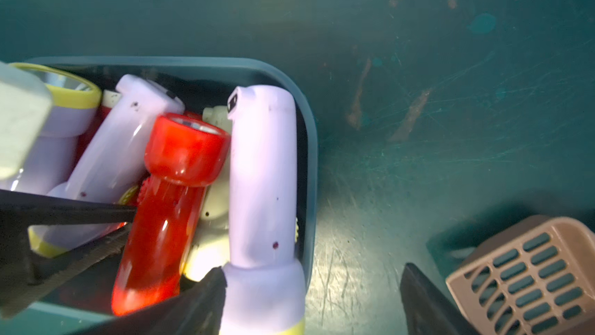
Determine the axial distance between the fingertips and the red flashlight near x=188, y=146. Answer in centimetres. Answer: 6.4
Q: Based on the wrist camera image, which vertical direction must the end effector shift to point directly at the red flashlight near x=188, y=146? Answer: up
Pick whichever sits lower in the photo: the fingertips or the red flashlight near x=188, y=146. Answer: the fingertips
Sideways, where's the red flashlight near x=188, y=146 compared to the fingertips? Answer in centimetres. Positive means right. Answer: -7.4
